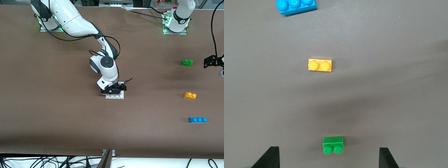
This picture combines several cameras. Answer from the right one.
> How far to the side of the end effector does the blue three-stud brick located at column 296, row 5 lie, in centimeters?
9.9 centimeters to the left.
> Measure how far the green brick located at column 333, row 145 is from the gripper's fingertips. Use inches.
Roughly 14.6 inches.
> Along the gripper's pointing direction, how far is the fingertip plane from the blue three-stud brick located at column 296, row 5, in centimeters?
Roughly 26.8 centimeters.
